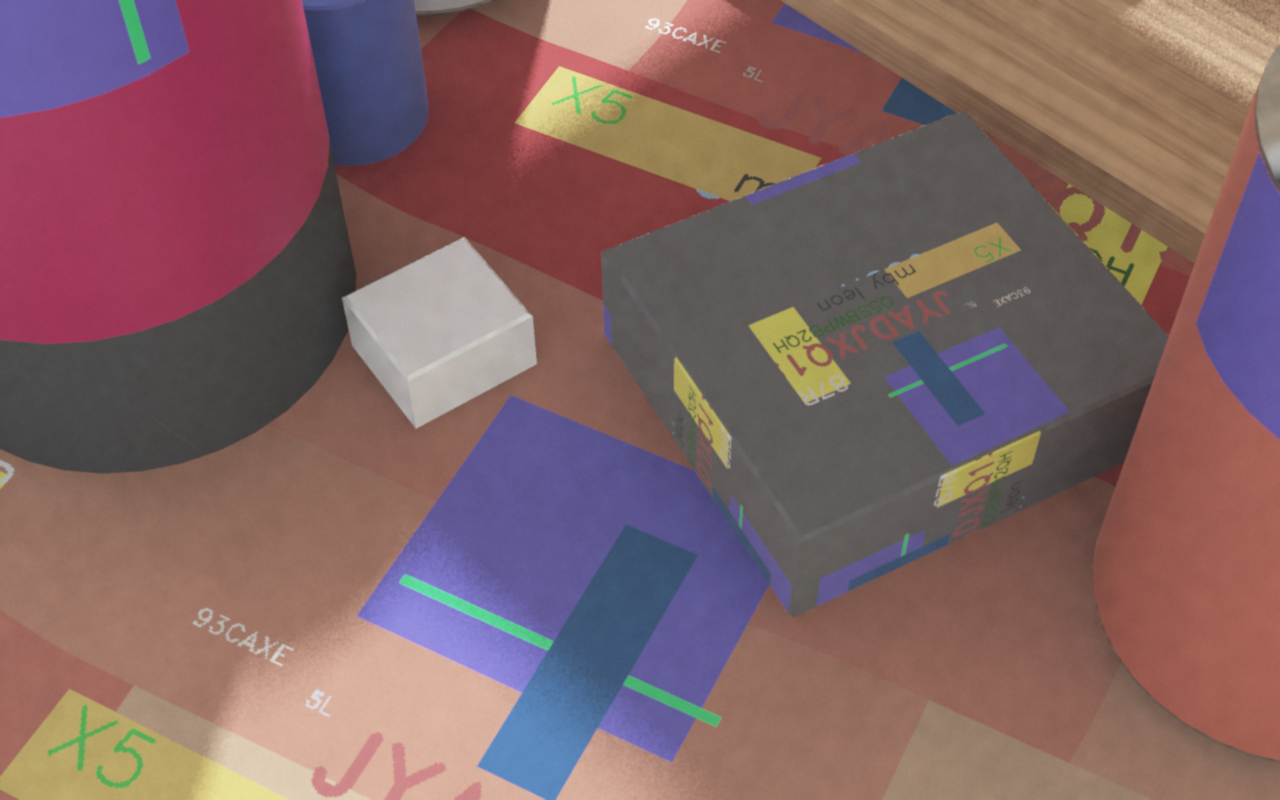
1. Estimate how far from the lens the block seen at (440,331) is. Report lengths in centimetres.
about 34.9 centimetres
2. how far is it the spot at (841,326) to the box seen at (881,355)
Report lengths in centimetres.
about 1.0 centimetres
3. Not the pixel distance, the real one: how far is the spot at (351,67) from the block seen at (440,331)? Report lengths in centimetres.
about 6.6 centimetres
4. distance the spot at (1013,582) and the spot at (601,348)
Report lengths in centimetres.
about 9.5 centimetres
5. Given 40 centimetres, is the box seen at (881,355) nearer the camera than that?
yep
